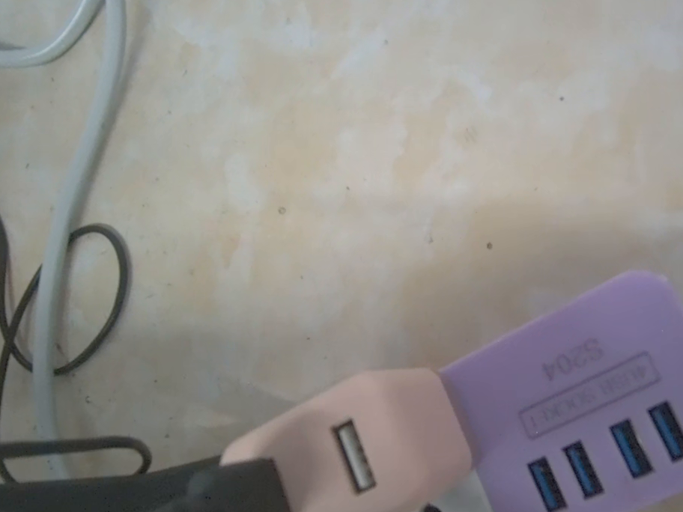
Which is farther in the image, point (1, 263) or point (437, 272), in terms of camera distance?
point (1, 263)

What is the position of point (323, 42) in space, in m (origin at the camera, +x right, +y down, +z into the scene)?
(-0.004, -0.071, 0.198)

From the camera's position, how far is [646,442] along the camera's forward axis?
96 mm

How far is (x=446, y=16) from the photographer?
0.579 feet

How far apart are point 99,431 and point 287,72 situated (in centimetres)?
15.1

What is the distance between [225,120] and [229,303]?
0.219ft

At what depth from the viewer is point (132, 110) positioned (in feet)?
0.776

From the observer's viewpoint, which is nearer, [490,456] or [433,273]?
[490,456]

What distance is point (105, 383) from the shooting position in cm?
22.1

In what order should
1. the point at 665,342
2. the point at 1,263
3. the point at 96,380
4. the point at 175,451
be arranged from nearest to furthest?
the point at 665,342
the point at 175,451
the point at 96,380
the point at 1,263

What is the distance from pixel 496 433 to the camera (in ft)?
0.361

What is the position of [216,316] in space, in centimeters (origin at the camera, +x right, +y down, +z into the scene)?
(-4.5, 2.3, 20.1)

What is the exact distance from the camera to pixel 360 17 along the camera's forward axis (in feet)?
0.632

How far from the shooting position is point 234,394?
0.631ft

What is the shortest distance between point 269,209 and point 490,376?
112 millimetres

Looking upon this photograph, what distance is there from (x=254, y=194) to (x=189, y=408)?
7.9 cm

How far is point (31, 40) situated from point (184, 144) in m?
0.104

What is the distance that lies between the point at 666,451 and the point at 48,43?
0.917 ft

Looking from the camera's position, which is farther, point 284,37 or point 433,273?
point 284,37

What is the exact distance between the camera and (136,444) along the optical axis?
0.679 ft

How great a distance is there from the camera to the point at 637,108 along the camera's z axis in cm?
14.2

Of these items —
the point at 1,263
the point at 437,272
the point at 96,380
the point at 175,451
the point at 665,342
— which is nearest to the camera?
the point at 665,342

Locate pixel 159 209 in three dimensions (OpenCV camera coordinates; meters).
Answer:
(-0.069, -0.015, 0.222)
